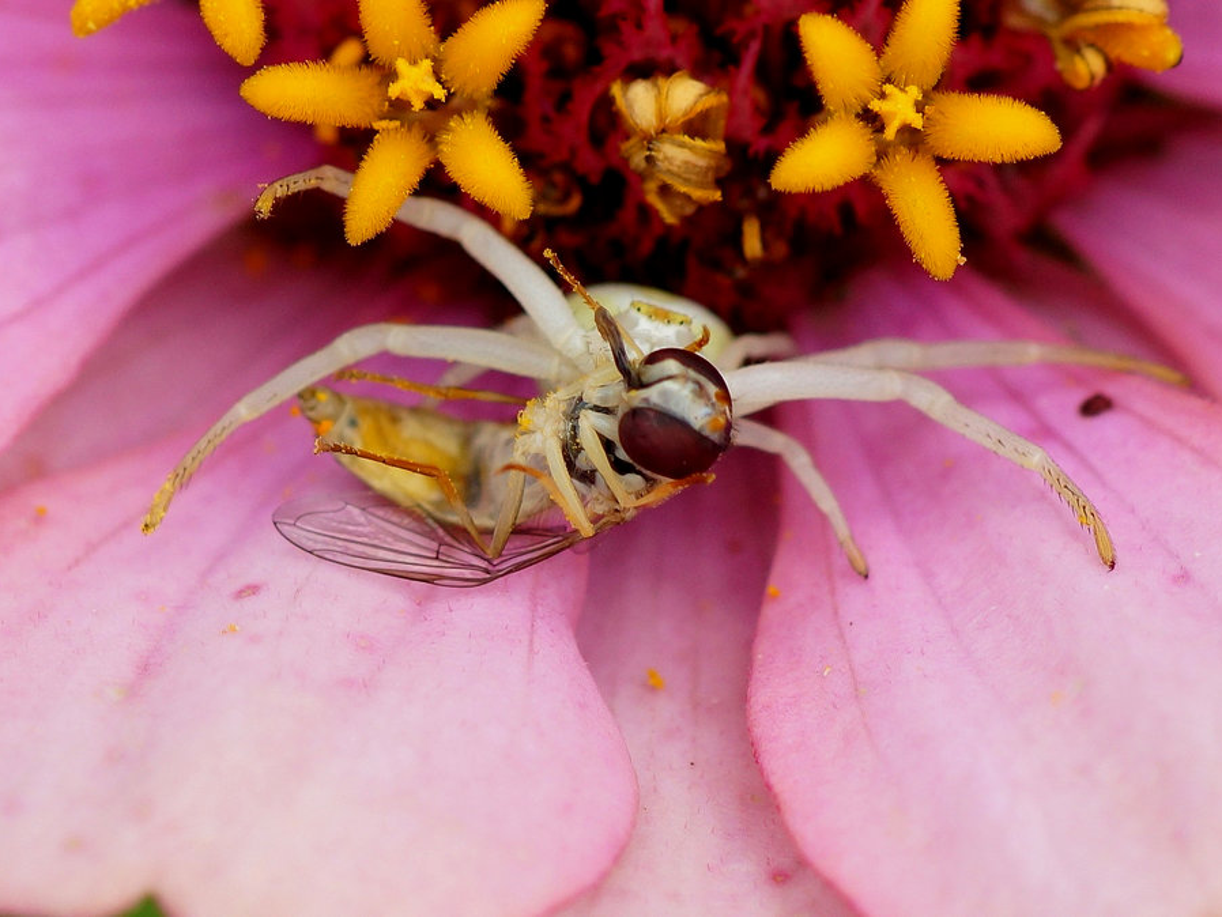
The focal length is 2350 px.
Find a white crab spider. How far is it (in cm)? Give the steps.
Location: (641, 387)
Opposite edges: (257, 387), (1172, 378)
Apparent size = sqrt((1172 - 257)**2 + (387 - 378)**2) = 915 px
Real size ~ 2.0 cm
Depth = focal length * real size / apparent size = 2350 * 2.0 / 915 = 5.1 cm
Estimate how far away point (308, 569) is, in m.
0.051
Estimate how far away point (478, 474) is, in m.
0.050
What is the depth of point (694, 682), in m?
0.052
